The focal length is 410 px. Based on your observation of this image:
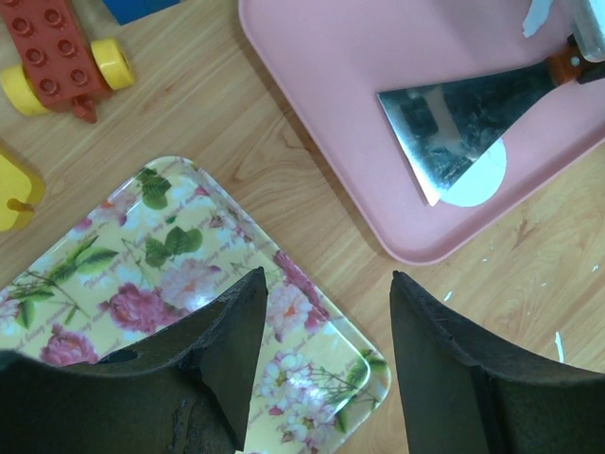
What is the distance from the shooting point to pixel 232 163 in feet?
0.874

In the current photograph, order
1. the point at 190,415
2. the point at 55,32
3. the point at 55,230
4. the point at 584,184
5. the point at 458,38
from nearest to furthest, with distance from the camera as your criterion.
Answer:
the point at 190,415
the point at 55,32
the point at 55,230
the point at 458,38
the point at 584,184

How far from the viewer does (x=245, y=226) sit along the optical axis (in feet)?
0.858

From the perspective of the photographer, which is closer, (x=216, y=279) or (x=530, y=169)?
(x=216, y=279)

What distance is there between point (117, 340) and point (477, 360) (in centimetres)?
24.3

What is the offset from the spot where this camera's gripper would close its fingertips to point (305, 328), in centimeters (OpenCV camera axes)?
(-0.7, 5.0, 12.6)

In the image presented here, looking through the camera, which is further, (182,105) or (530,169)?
(530,169)

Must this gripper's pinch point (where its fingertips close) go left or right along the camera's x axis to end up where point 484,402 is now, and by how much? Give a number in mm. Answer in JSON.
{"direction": "right", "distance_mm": 17}

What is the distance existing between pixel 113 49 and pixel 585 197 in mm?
336

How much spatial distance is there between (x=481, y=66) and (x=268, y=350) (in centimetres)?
24.5

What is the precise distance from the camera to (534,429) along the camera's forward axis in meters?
0.050

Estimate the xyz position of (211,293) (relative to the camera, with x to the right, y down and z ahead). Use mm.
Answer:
(-58, 43, 266)

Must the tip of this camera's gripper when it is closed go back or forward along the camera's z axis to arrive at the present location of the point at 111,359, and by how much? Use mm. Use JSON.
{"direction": "back", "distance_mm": 75}

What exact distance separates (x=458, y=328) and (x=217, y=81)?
0.738ft

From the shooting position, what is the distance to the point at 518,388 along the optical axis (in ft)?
0.157

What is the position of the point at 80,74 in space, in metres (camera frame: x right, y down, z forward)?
(-0.119, -0.082, 0.228)

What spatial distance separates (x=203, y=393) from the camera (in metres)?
0.074

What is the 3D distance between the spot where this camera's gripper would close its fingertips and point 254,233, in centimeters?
11.7

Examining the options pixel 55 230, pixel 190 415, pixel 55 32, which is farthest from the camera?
pixel 55 230

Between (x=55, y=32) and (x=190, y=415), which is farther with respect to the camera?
(x=55, y=32)

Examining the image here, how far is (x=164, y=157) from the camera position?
0.245 metres

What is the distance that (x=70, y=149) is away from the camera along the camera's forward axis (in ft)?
0.837

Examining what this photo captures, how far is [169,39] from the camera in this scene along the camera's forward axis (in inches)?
10.15

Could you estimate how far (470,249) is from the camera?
289 mm

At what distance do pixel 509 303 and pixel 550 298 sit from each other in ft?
0.115

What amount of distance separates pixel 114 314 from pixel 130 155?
0.098m

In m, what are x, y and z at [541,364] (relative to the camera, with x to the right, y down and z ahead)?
(0.042, 0.024, 0.068)
